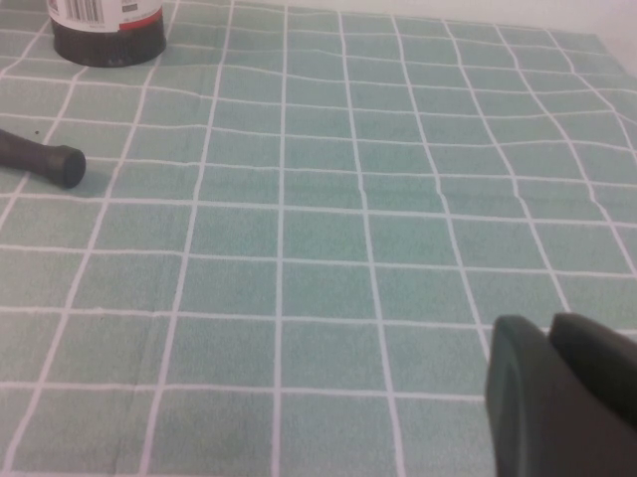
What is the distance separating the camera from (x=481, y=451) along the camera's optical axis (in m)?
0.25

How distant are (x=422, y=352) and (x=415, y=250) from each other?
0.244ft

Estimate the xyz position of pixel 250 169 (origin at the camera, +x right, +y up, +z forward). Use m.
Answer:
(-0.039, 0.050, 0.390)

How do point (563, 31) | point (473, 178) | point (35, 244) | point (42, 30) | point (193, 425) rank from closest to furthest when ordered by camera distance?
1. point (193, 425)
2. point (35, 244)
3. point (473, 178)
4. point (42, 30)
5. point (563, 31)

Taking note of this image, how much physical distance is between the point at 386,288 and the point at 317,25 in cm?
37.1

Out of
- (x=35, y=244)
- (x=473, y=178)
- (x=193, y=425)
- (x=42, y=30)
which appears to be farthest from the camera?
(x=42, y=30)

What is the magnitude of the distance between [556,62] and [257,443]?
508 mm

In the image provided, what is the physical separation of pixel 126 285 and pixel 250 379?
0.08 m

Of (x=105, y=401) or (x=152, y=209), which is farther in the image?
(x=152, y=209)

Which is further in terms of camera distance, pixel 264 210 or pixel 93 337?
pixel 264 210

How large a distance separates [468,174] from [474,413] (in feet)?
0.65

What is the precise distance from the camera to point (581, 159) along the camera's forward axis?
17.59 inches

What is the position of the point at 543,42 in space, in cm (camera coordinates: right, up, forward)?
(24.2, 21.1, 62.6)

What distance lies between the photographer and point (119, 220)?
334 mm

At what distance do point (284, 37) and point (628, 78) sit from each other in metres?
0.33

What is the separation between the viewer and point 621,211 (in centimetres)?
40.0

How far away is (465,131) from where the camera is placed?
46.4 centimetres

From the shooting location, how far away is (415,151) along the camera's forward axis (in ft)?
1.42

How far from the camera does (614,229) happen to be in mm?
383

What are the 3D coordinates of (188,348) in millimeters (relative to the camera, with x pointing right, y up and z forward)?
(-55, -47, 272)

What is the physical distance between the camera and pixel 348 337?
11.33 inches

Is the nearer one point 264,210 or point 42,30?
point 264,210

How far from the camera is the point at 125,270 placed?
0.30 m
